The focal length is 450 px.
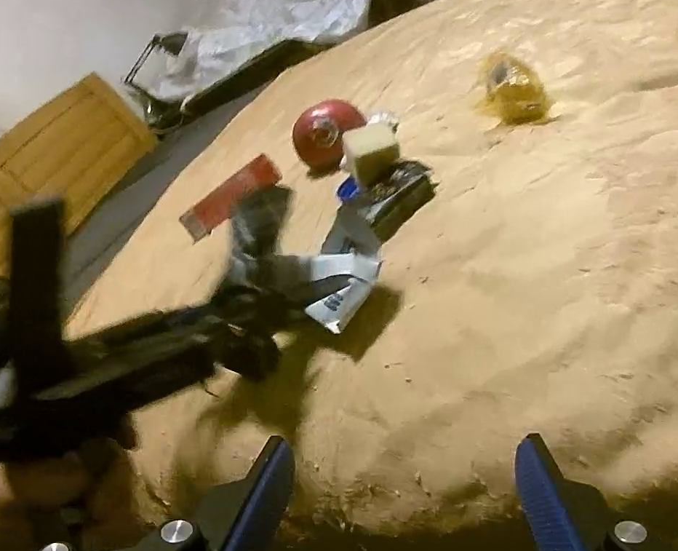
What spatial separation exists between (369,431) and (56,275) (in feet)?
0.524

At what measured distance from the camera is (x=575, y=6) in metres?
0.563

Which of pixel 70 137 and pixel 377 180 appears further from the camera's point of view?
pixel 70 137

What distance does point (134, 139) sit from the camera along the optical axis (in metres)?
1.823

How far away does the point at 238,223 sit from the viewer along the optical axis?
0.259 m

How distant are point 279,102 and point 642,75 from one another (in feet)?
2.771

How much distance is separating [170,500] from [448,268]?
0.793 ft

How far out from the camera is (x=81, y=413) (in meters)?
0.153

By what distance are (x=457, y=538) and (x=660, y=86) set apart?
1.191 ft

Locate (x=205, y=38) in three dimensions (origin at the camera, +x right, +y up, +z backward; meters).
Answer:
(-0.694, 1.177, -1.932)

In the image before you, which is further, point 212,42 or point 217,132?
point 212,42

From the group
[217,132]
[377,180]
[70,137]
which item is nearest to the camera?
[377,180]

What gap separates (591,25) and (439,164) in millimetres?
361

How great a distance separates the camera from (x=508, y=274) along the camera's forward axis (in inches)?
8.78

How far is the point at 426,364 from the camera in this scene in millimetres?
211

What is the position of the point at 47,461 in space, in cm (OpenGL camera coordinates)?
(-13.5, -7.6, -15.7)

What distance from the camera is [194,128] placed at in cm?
153.5

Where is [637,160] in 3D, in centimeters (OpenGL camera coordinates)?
(18.1, 7.8, -22.7)

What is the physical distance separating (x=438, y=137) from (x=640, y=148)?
0.635 ft

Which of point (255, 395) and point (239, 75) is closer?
point (255, 395)

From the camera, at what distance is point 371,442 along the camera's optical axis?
200mm

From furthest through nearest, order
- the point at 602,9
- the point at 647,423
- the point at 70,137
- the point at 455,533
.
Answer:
the point at 70,137 > the point at 602,9 > the point at 455,533 > the point at 647,423

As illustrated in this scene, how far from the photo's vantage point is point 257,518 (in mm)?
87
